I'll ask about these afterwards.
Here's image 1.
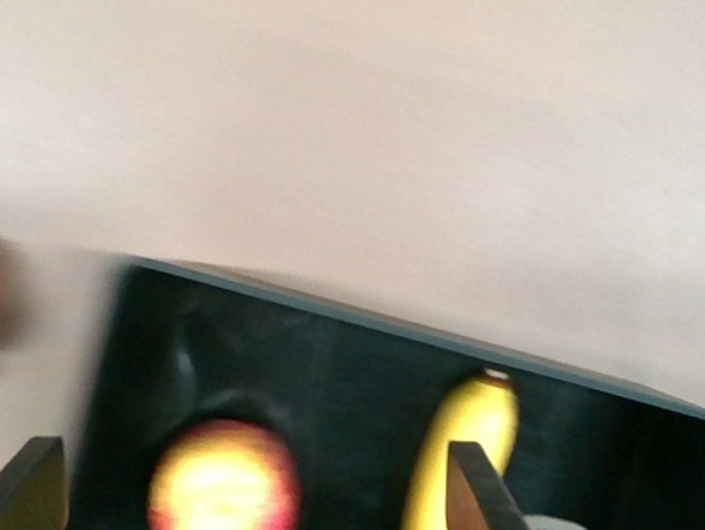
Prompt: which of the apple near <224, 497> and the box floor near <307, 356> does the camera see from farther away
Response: I'd go with the box floor.

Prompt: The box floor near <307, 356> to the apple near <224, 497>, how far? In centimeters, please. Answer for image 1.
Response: Estimated: 9.6cm.

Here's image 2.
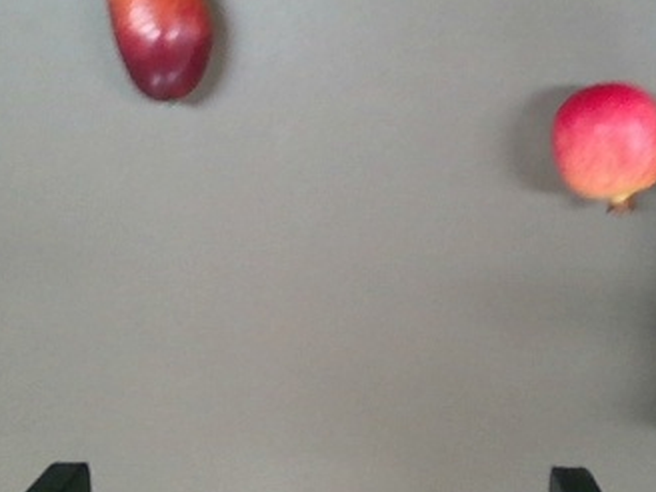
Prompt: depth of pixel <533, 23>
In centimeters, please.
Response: It's about 53.3cm away.

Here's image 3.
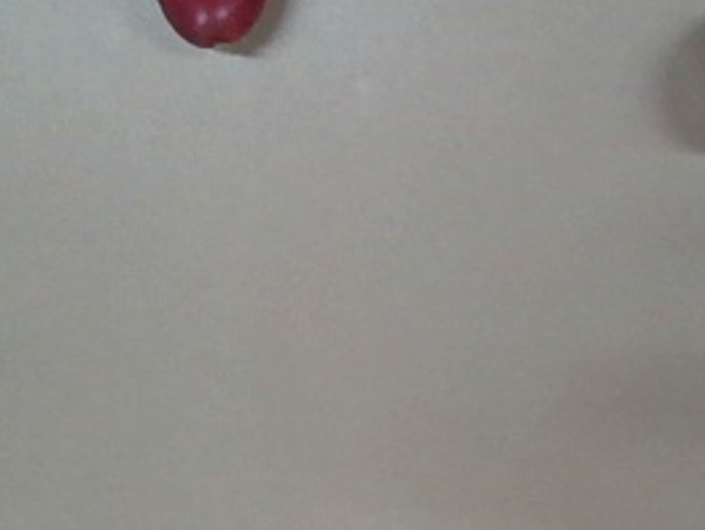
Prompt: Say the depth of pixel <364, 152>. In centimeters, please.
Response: Its depth is about 60.5cm.

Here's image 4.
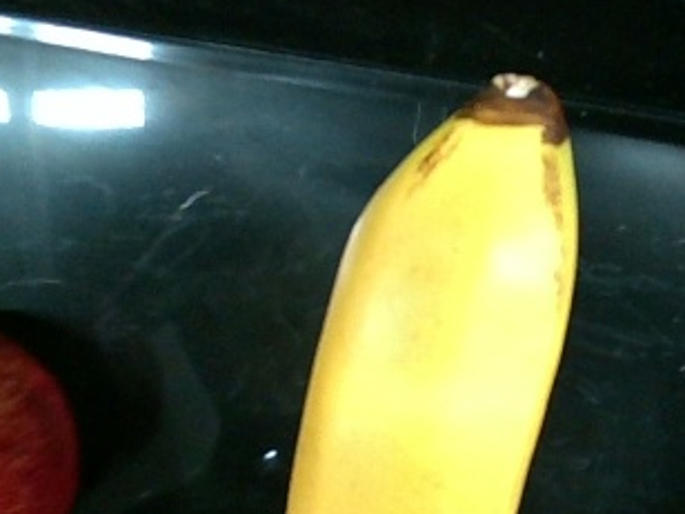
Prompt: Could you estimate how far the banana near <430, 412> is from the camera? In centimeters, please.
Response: Depth: 12.3cm.

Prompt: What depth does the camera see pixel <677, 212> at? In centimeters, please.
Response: I'd say 21.9cm.

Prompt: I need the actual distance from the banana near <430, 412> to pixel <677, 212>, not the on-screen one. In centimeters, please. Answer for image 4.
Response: 12.6cm

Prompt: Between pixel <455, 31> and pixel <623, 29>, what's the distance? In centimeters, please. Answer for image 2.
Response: It's about 11.7cm.

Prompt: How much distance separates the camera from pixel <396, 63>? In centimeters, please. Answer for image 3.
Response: 59.3cm from the camera.

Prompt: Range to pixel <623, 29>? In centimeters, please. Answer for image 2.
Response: Approximately 52.5cm.

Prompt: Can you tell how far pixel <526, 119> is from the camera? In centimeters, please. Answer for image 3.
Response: That's 58.6cm.

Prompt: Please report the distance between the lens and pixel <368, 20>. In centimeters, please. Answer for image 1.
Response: It's about 37.4cm away.

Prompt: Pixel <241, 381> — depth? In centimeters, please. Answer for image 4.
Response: It's about 23.7cm away.

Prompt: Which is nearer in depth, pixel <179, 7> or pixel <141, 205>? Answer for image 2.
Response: Pixel <179, 7> is closer to the camera.

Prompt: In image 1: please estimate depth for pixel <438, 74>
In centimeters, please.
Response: I'd say 38.0cm.

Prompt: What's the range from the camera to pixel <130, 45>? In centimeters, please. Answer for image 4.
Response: 23.2cm, roughly.

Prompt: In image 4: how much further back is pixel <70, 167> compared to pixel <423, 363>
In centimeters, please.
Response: The gap is 11.4cm.

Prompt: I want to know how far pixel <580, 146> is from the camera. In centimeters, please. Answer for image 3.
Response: 58.3cm from the camera.

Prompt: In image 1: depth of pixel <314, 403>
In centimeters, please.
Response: Looks like 39.4cm.

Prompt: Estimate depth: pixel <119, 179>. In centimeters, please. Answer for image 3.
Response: I'd estimate 63.5cm.

